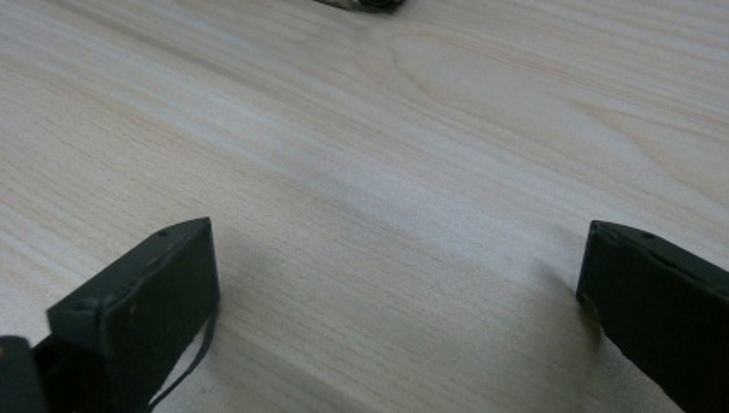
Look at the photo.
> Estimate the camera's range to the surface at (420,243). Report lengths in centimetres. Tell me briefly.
The surface at (420,243) sits about 10.5 cm away.
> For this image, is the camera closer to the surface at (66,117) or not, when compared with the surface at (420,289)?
no
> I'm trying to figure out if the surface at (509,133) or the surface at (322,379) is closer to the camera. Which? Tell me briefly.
The surface at (322,379) is in front.
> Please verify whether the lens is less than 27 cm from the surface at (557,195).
yes
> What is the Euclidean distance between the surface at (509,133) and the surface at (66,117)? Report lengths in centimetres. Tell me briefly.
approx 14.8 cm
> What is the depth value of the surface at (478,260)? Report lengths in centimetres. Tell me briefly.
10.3 cm.
